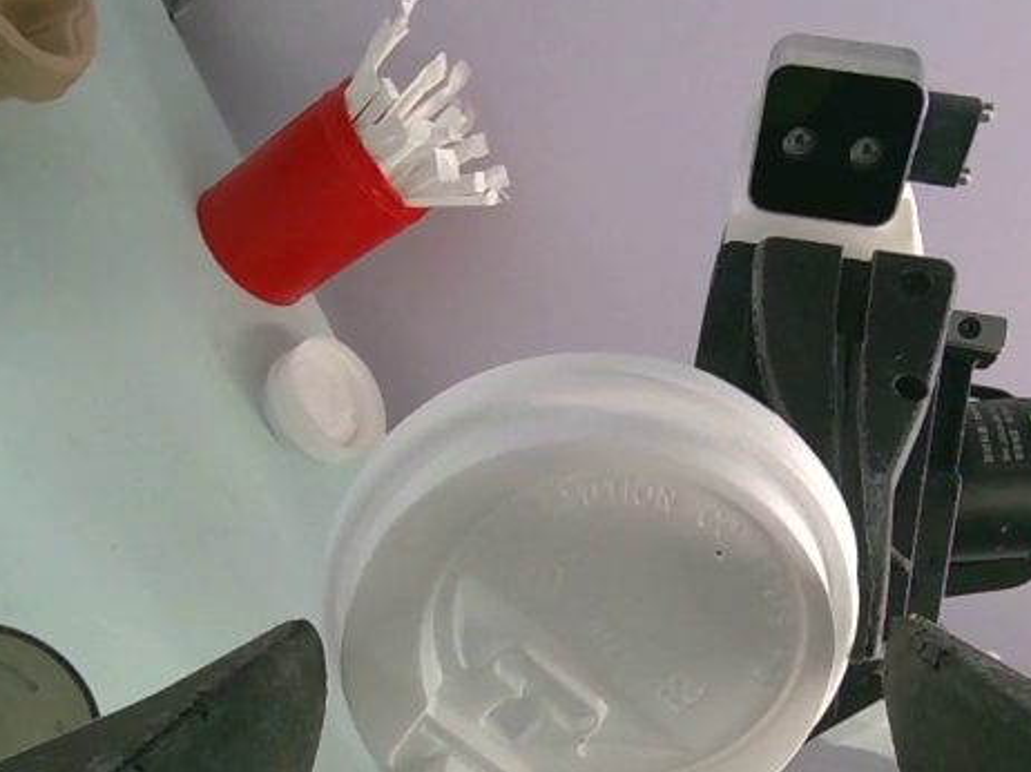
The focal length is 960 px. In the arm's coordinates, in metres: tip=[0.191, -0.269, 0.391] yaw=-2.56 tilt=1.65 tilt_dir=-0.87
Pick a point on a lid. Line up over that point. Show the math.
Lid: at (588, 601)
Going straight down, the gripper lands at: (601, 640)
Error right in the picture ≈ -0.007 m
Error up in the picture ≈ 0.002 m
Picture right, in the arm's axes = (cos(yaw), sin(yaw)) = (cos(-2.56), sin(-2.56)) = (-0.836, -0.549)
Picture up, in the arm's axes = (-sin(yaw), cos(yaw)) = (0.549, -0.836)
Move = error right × picture right + error up × picture up = -0.007 × (-0.836, -0.549) + 0.002 × (0.549, -0.836) = (0.007, 0.002) m
New position = tip + move = (0.191, -0.269) + (0.007, 0.002) = (0.198, -0.267) m
Length of the move = √(0.007² + 0.002²) = 0.007 m
Lined up before the move (within 0.02 m)? 0.007 < 0.02, so yes
